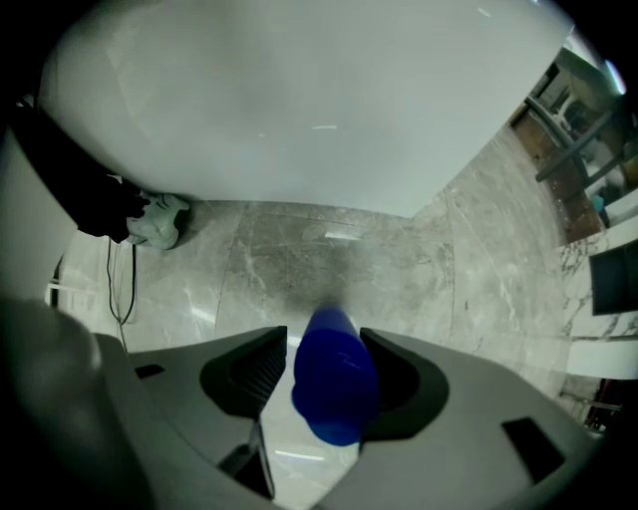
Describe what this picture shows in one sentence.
A grey gripper with black pads holds a blue object above a shiny grey tiled floor, with a large white surface ahead and a person's leg and shoe at the left.
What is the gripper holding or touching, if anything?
A smooth blue object
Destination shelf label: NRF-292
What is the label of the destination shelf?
NRF-292
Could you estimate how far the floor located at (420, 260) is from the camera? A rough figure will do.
223 millimetres
